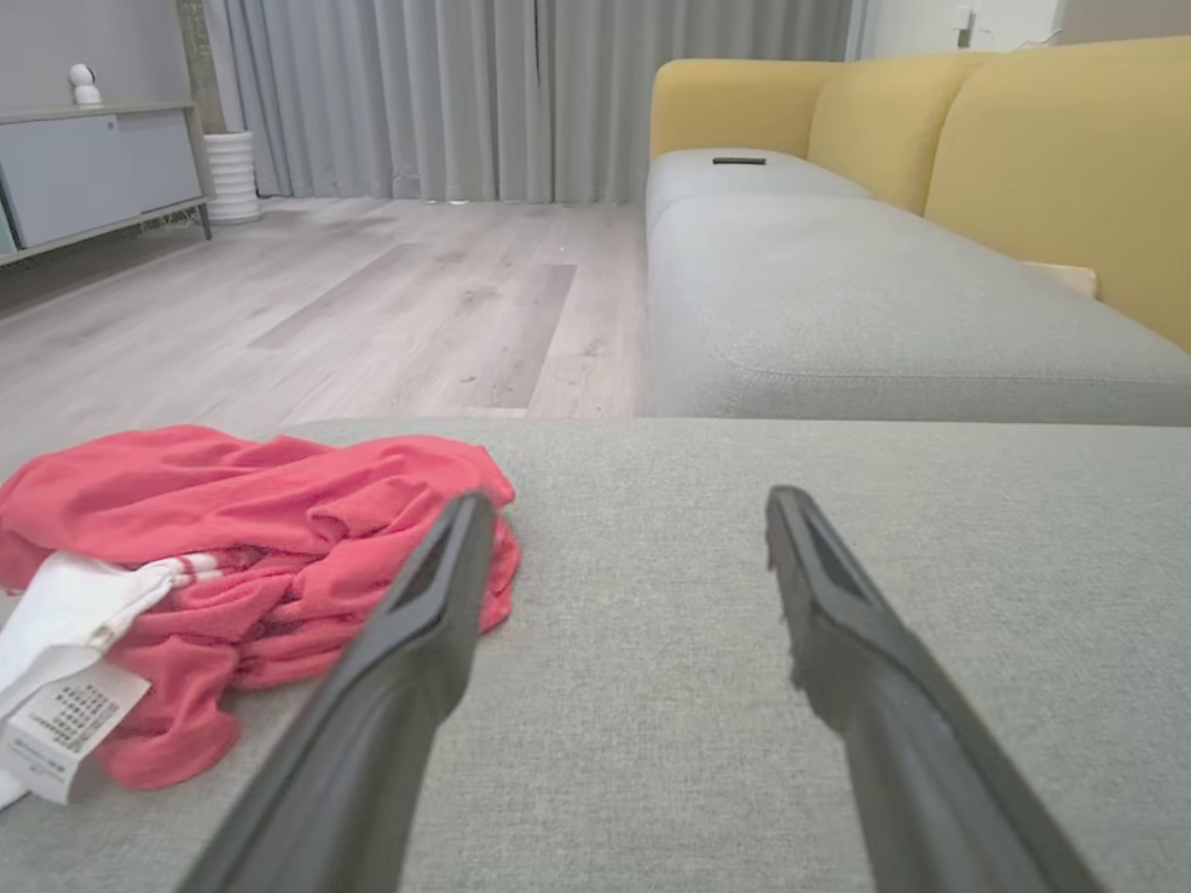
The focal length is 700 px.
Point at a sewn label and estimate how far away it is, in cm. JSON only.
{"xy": [77, 707], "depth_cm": 22.0}
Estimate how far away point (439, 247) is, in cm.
269.1
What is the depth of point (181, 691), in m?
0.236
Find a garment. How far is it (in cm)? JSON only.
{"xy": [305, 514], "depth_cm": 29.7}
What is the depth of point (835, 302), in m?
0.786
